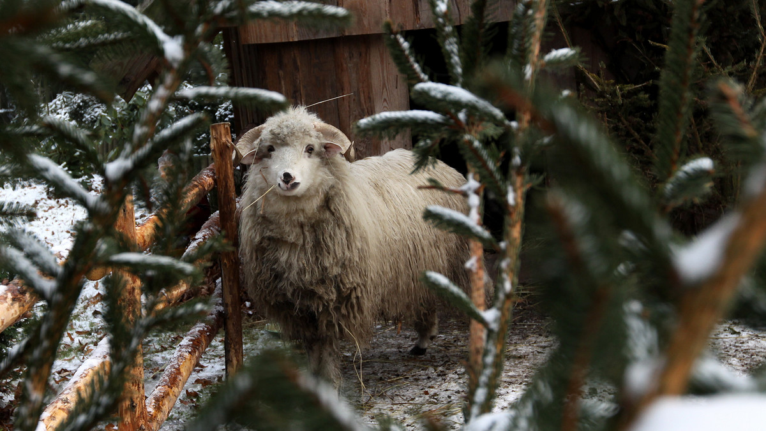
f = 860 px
Depth reading at the sheep at pixel [340, 236]? [meters]
=> 2.72 m.
The wooden log at pixel [230, 235] is how far from the sheep at pixel [340, 236]? [meters]
=> 0.41 m.
Give the true size of the wooden log at pixel [230, 235] along its longest axis. [meters]
=> 0.84 m.
How far into the scene is the wooden log at pixel [230, 235], counting from the camera? [meters]
=> 2.87 m.
